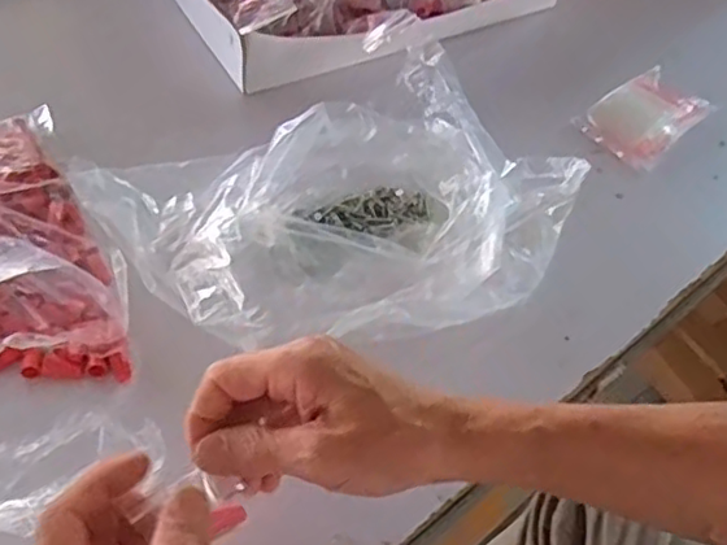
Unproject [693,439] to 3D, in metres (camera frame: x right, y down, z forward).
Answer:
(0.147, 0.074, 0.340)

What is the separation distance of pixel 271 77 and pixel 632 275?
380 mm

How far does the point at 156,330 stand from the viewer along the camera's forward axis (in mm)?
469

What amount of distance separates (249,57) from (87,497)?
392 mm

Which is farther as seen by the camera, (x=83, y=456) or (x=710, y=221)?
(x=710, y=221)

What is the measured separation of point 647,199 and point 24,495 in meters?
0.544

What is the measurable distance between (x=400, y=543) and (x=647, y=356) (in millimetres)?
865

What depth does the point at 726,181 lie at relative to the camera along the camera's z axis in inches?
24.71

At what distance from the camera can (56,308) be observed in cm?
46.6

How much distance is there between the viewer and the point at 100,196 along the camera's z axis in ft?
1.661

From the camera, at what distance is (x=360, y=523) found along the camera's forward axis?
1.382ft

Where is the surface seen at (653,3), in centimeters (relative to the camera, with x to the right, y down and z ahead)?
(50.9, -47.2, 133.8)

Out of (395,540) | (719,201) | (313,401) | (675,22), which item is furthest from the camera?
(675,22)

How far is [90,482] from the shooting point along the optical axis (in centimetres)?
34.0

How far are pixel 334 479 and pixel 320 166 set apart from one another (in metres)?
0.291

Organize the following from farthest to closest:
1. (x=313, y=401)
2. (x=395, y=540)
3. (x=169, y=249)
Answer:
(x=169, y=249), (x=395, y=540), (x=313, y=401)

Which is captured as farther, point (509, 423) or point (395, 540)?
point (395, 540)

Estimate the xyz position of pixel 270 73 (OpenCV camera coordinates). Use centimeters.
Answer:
(-7.6, -16.3, 62.4)

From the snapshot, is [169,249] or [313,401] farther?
[169,249]

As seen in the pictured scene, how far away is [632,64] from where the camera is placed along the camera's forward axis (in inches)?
57.86

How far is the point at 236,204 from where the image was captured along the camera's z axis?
51.7 cm

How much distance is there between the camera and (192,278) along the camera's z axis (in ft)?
1.614

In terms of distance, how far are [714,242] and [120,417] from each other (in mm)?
513
